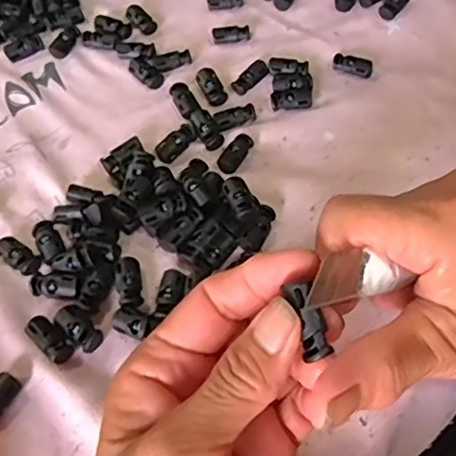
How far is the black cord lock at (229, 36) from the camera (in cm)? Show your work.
Edge pixels: (212, 36), (251, 32)
Actual size ≈ 2.9 cm
Apparent size = √((251 − 212)² + (36 − 32)²) = 39 px
Focal length ≈ 600 px
Distance = focal length × actual size / apparent size = 600 × 2.9 / 39 = 44.6 cm
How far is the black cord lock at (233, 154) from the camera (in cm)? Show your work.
Edge pixels: (247, 134), (222, 172)
Actual size ≈ 2.8 cm
Apparent size = √((247 − 222)² + (172 − 134)²) = 45 px
Distance = focal length × actual size / apparent size = 600 × 2.8 / 45 = 37.3 cm
